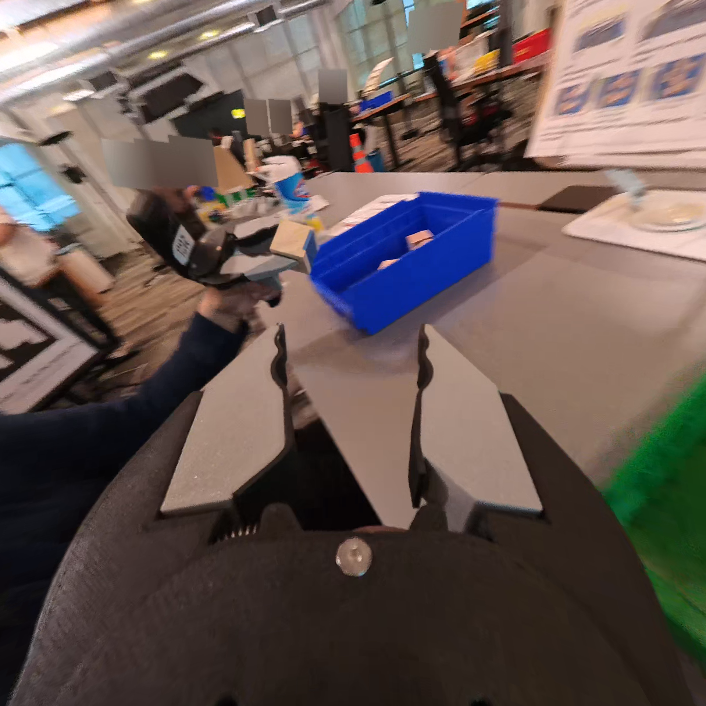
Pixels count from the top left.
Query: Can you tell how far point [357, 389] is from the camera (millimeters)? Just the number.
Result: 413
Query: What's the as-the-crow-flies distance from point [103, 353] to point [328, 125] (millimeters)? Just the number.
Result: 2412
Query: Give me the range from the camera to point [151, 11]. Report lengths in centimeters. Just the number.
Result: 400
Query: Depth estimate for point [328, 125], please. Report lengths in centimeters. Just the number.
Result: 231
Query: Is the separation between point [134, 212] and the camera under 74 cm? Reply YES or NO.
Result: YES
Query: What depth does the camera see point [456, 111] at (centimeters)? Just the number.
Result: 244
